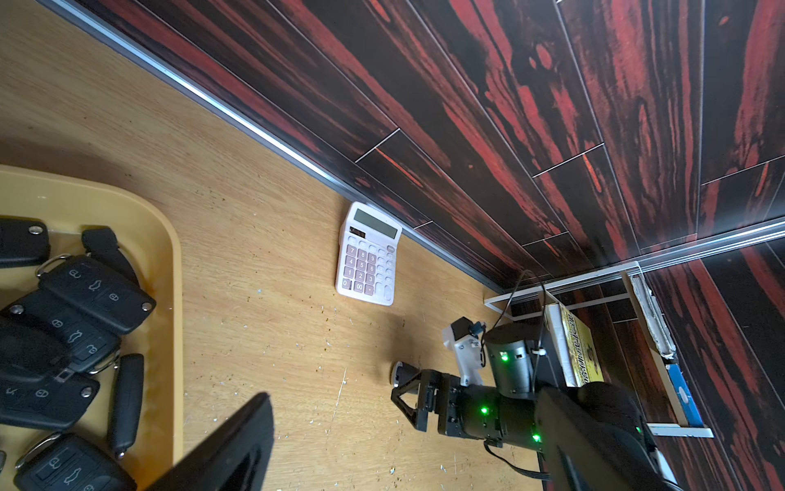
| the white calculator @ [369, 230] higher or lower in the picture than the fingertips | higher |
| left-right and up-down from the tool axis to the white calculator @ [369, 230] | 2.2 inches to the left and 4.1 inches down |
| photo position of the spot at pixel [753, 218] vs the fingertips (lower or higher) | higher |
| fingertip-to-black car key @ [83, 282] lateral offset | 9.9 inches to the left |
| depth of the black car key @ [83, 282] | 8.5 inches |
